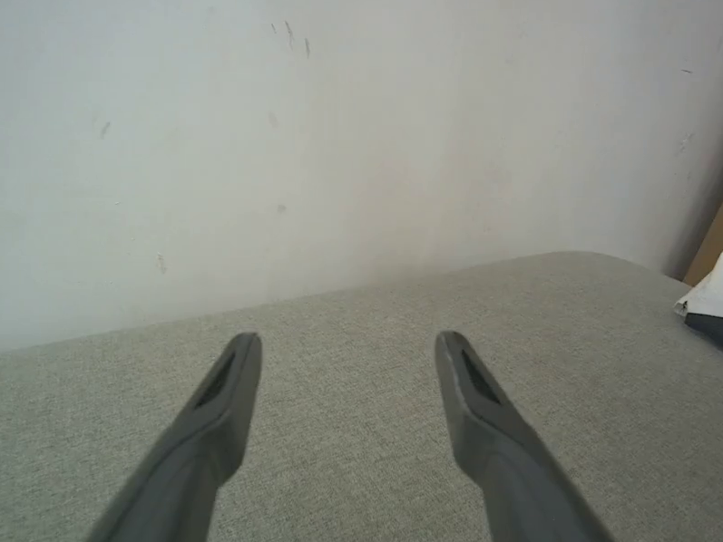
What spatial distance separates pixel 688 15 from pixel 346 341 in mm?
730

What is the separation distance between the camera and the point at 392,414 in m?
0.249

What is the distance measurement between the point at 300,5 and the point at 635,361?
0.400 meters

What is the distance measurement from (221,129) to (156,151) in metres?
0.060

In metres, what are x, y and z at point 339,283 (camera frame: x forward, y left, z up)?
(0.560, 0.028, -0.015)

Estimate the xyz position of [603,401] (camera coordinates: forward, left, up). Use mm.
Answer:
(276, -151, -82)

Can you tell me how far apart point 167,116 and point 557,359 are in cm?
37.0

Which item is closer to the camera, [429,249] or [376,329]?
[376,329]

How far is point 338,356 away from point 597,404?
16.4cm

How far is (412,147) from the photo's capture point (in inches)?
20.52

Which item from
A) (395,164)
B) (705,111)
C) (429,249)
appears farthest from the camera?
(705,111)

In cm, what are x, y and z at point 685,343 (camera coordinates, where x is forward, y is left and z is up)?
(36.3, -26.7, -6.0)

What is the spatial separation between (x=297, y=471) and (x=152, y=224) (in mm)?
302

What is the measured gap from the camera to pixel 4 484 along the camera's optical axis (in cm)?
19.2

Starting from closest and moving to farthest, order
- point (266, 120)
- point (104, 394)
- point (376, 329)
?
point (104, 394)
point (376, 329)
point (266, 120)

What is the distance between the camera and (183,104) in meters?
0.387

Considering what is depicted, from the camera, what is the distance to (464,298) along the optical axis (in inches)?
15.98

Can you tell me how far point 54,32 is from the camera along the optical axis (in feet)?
1.065

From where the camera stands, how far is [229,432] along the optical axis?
7.9 cm

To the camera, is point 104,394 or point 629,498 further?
point 104,394

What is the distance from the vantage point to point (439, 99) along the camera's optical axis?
0.511 m

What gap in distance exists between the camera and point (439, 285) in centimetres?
43.4

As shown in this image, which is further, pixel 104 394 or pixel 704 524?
pixel 104 394
